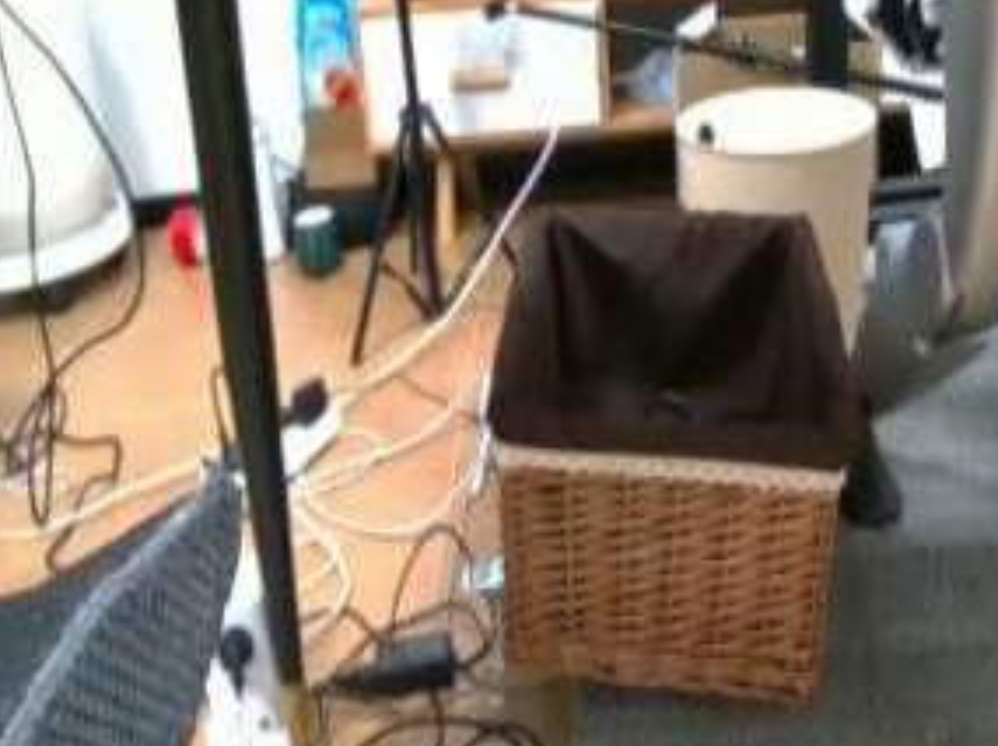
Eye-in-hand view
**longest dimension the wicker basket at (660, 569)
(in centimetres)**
28.8

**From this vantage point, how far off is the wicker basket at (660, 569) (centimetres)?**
100.8

